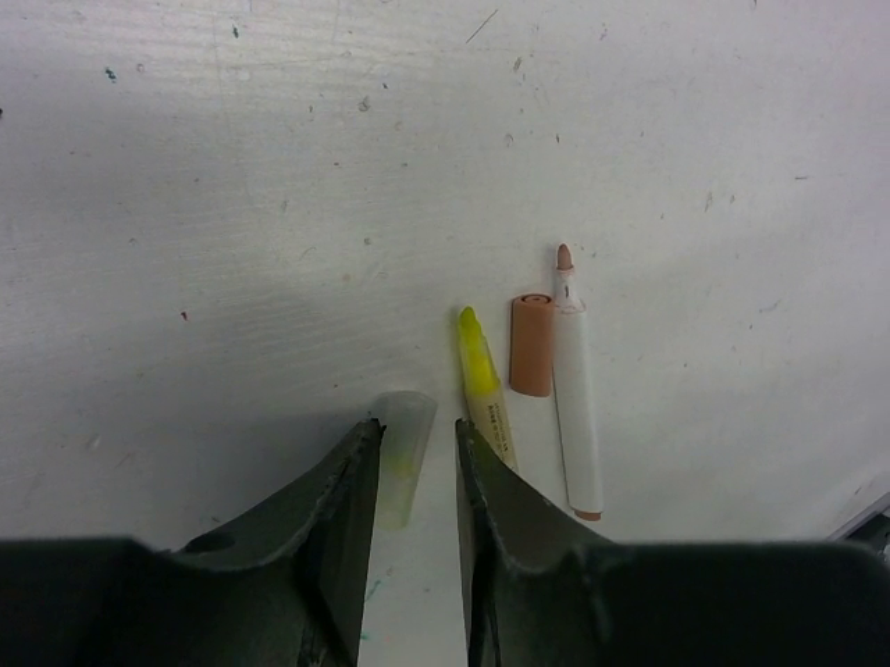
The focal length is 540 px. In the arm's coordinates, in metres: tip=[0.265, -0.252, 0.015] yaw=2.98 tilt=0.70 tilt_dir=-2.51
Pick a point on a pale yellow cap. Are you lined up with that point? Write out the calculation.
Pale yellow cap: pixel (405, 459)
Spot straight below the gripper: (408, 413)
Offset right in the picture ≈ -0.002 m
Offset up in the picture ≈ -0.014 m
Picture right, in the arm's axes = (cos(yaw), sin(yaw)) = (cos(2.98), sin(2.98)) = (-0.987, 0.161)
Picture up, in the arm's axes = (-sin(yaw), cos(yaw)) = (-0.161, -0.987)
Move = offset right × picture right + offset up × picture up = -0.002 × (-0.987, 0.161) + (-0.014) × (-0.161, -0.987) = (0.004, 0.013) m
Target = tip + move = (0.265, -0.252) + (0.004, 0.013) = (0.269, -0.239) m
Distance to move = √(0.004² + 0.013²) = 0.014 m
Lined up (within 0.02 m)? 0.014 < 0.02, so yes
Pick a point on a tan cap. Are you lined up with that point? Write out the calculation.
Tan cap: pixel (531, 343)
Spot straight below the gripper: (408, 413)
Offset right in the picture ≈ 0.038 m
Offset up in the picture ≈ 0.016 m
Picture right, in the arm's axes = (cos(yaw), sin(yaw)) = (cos(2.98), sin(2.98)) = (-0.987, 0.161)
Picture up, in the arm's axes = (-sin(yaw), cos(yaw)) = (-0.161, -0.987)
Move = offset right × picture right + offset up × picture up = 0.038 × (-0.987, 0.161) + 0.016 × (-0.161, -0.987) = (-0.040, -0.010) m
Target = tip + move = (0.265, -0.252) + (-0.040, -0.010) = (0.225, -0.262) m
Distance to move = √((-0.040)² + (-0.010)²) = 0.041 m
Lined up (within 0.02 m)? 0.041 ≥ 0.02, so no
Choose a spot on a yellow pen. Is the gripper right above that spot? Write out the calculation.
Yellow pen: pixel (483, 389)
Spot straight below the gripper: (408, 413)
Offset right in the picture ≈ 0.022 m
Offset up in the picture ≈ 0.005 m
Picture right, in the arm's axes = (cos(yaw), sin(yaw)) = (cos(2.98), sin(2.98)) = (-0.987, 0.161)
Picture up, in the arm's axes = (-sin(yaw), cos(yaw)) = (-0.161, -0.987)
Move = offset right × picture right + offset up × picture up = 0.022 × (-0.987, 0.161) + 0.005 × (-0.161, -0.987) = (-0.023, -0.001) m
Target = tip + move = (0.265, -0.252) + (-0.023, -0.001) = (0.242, -0.253) m
Distance to move = √((-0.023)² + (-0.001)²) = 0.023 m
Lined up (within 0.02 m)? 0.023 ≥ 0.02, so no
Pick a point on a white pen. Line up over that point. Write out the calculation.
White pen: pixel (575, 417)
Spot straight below the gripper: (408, 413)
Offset right in the picture ≈ 0.060 m
Offset up in the picture ≈ -0.016 m
Picture right, in the arm's axes = (cos(yaw), sin(yaw)) = (cos(2.98), sin(2.98)) = (-0.987, 0.161)
Picture up, in the arm's axes = (-sin(yaw), cos(yaw)) = (-0.161, -0.987)
Move = offset right × picture right + offset up × picture up = 0.060 × (-0.987, 0.161) + (-0.016) × (-0.161, -0.987) = (-0.057, 0.025) m
Target = tip + move = (0.265, -0.252) + (-0.057, 0.025) = (0.208, -0.227) m
Distance to move = √((-0.057)² + 0.025²) = 0.062 m
Lined up before the move (within 0.02 m)? 0.062 ≥ 0.02, so no
